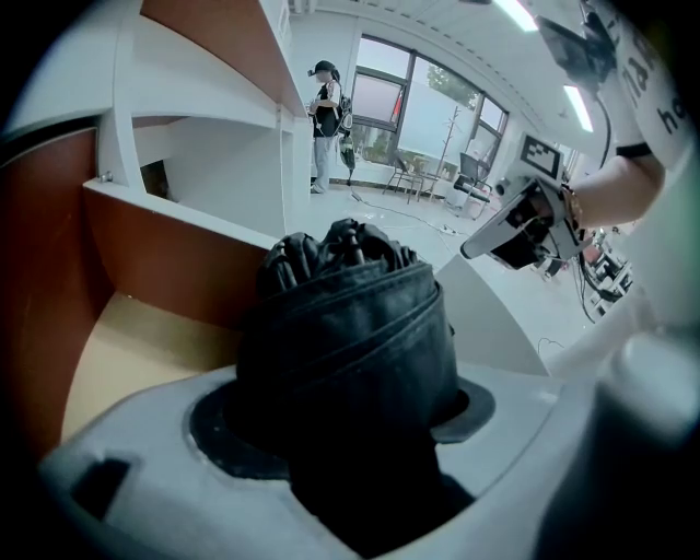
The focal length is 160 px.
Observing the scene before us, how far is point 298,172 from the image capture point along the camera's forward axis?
1205 mm

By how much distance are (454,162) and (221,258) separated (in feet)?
14.05

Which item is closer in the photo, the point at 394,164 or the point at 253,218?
the point at 253,218

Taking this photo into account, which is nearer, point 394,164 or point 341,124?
point 341,124

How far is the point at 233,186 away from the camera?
46.3cm

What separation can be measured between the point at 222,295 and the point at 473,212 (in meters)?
3.26

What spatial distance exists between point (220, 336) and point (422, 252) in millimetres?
1354

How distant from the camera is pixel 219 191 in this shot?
1.511 ft

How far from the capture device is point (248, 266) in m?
0.09

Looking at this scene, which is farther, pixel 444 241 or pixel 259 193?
pixel 444 241

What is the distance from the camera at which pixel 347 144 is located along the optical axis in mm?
1594

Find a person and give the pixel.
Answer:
(326, 119)

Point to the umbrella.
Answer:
(350,328)

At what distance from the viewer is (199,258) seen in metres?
0.08

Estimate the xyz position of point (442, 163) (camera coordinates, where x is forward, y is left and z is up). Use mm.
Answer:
(2725, -1863, 2270)

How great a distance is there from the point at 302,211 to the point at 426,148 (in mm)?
2899

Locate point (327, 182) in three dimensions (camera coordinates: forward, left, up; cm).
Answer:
(196.5, 30.3, 120.6)

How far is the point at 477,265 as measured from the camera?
125.2cm

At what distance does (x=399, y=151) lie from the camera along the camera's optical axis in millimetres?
2578
